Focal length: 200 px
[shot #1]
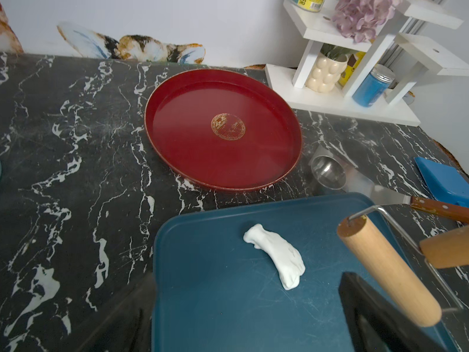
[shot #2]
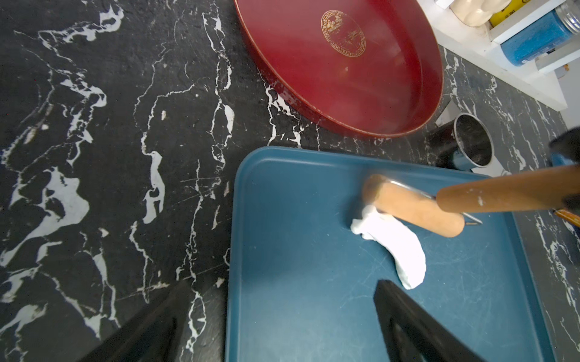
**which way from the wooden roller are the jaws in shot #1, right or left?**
Left.

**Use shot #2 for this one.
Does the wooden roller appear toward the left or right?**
Right.

